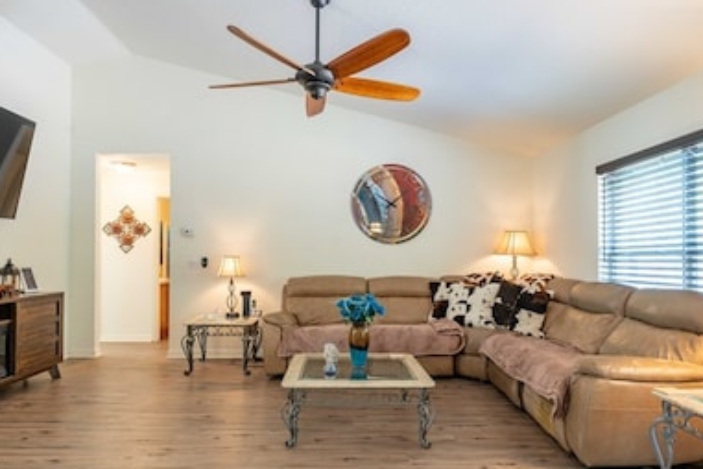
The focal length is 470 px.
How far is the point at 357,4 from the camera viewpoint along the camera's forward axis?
317cm

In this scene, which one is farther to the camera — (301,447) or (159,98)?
(159,98)

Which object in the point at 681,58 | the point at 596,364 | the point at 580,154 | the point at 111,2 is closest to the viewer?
the point at 596,364

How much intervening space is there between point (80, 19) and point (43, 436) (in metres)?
3.65

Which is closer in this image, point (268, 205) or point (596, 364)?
point (596, 364)

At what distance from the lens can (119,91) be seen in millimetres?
5449

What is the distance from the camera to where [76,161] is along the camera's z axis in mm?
5375

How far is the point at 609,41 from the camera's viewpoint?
9.79 ft

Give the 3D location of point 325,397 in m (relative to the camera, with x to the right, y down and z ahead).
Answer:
(-0.21, 1.29, 3.66)

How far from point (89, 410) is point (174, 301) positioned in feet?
6.53

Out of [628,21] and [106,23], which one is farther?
[106,23]

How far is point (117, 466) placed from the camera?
2.50 m

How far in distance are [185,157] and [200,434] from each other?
11.2 ft

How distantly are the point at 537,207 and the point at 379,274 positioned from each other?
2.05 m

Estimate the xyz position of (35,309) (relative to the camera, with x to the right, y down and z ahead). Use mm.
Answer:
(-2749, 662, 4054)

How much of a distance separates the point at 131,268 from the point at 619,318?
586cm

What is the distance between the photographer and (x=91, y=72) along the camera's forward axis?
17.9 ft

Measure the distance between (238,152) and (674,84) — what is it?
411 centimetres

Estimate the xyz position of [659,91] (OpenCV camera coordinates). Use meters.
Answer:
(2.27, -1.04, 3.60)

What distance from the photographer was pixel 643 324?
3.22 meters

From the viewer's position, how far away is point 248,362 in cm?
485

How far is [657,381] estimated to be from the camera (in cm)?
248

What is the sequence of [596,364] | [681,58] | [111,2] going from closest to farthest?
[596,364], [681,58], [111,2]
